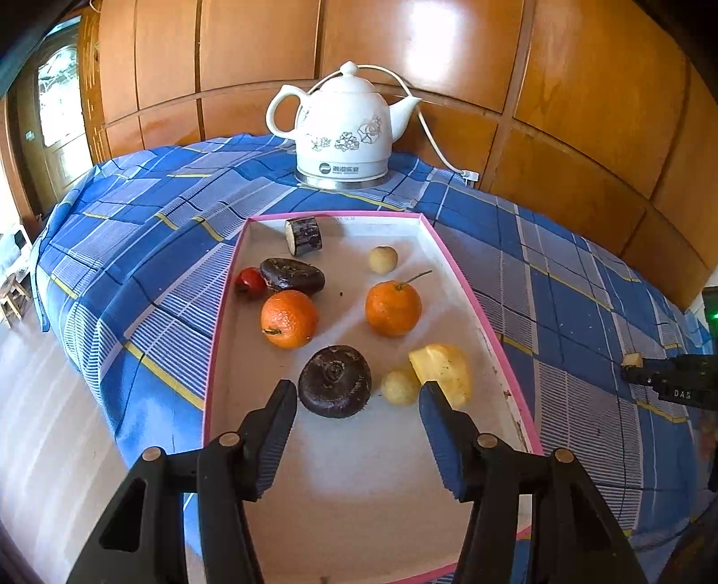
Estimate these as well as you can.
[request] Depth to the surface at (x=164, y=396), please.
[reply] 15.6 cm.
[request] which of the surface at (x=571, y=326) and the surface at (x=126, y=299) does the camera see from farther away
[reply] The surface at (x=571, y=326).
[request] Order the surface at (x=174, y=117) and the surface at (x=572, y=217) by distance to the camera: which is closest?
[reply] The surface at (x=572, y=217).
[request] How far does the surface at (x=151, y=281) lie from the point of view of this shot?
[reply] 20.9 cm.
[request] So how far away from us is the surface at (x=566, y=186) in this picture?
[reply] 39.2 cm.
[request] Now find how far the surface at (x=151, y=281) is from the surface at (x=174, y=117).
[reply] 77.5 cm.
